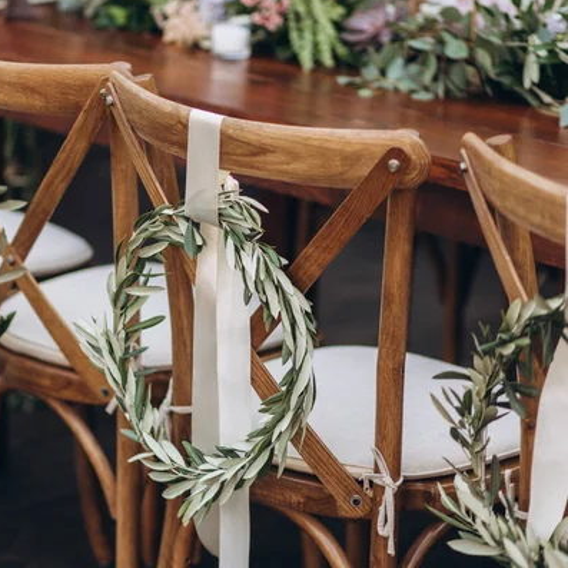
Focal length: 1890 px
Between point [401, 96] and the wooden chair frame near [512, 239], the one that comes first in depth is the wooden chair frame near [512, 239].
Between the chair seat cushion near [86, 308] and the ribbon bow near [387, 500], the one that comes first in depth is the ribbon bow.
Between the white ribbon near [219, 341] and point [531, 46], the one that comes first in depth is the white ribbon near [219, 341].
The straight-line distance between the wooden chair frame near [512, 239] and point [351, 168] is 0.20 m.
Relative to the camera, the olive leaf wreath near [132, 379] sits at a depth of 2.42 m.
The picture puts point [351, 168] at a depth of 2.18 m.
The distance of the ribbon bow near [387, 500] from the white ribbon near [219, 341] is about 0.29 m.
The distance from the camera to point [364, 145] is 2.17 m.
